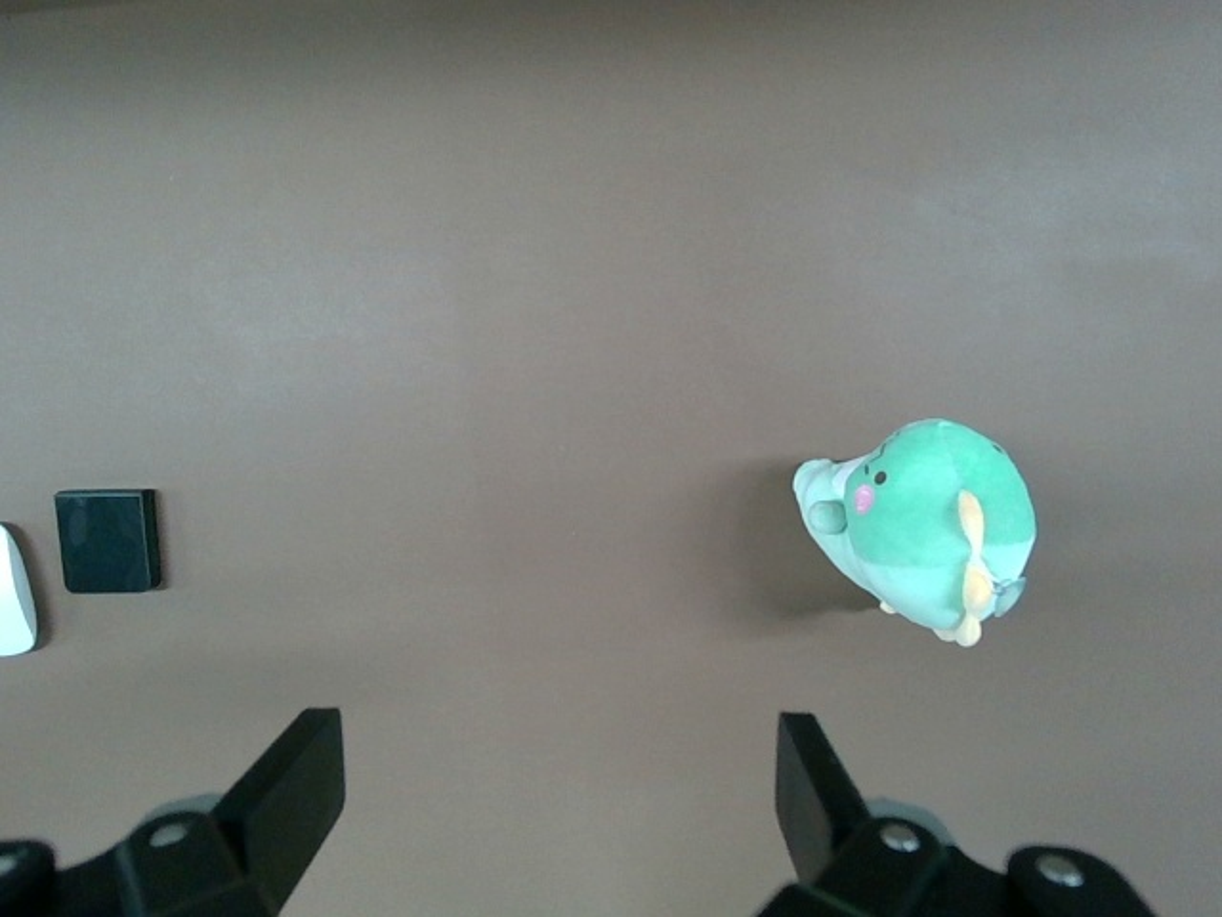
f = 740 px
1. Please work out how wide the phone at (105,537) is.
7.9 cm
